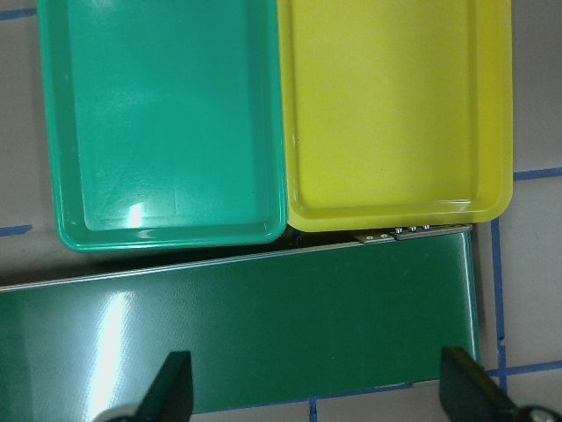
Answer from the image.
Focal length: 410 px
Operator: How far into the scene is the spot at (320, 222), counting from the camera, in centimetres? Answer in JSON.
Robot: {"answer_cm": 45.0}
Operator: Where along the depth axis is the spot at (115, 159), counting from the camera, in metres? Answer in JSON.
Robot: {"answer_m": 0.459}
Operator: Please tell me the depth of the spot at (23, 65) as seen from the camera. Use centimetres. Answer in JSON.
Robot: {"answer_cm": 45.1}
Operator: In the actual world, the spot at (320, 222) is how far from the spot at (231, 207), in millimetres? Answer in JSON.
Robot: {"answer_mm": 104}
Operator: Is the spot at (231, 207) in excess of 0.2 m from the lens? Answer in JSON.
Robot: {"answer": true}
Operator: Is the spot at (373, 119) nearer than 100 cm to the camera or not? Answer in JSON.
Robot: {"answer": true}
